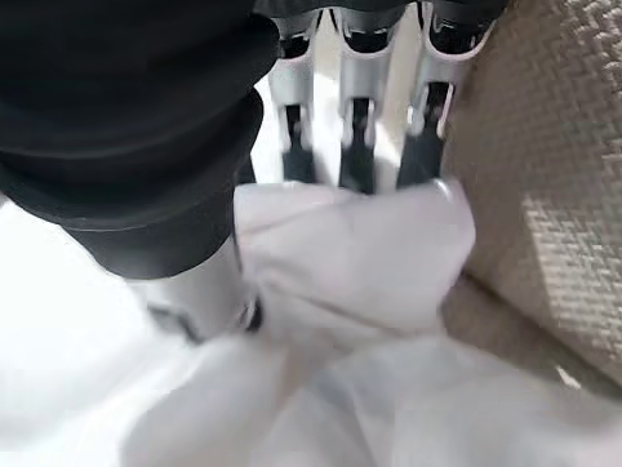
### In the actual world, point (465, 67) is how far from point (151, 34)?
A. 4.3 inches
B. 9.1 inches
A

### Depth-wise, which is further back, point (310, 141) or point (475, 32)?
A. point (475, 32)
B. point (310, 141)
B

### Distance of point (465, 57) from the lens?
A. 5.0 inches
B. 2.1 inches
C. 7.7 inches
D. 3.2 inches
A

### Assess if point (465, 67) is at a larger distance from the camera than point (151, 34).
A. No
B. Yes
B

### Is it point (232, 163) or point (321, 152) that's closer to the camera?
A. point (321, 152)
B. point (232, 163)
B

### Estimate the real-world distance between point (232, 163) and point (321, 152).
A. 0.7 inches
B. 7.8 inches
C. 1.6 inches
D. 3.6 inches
D

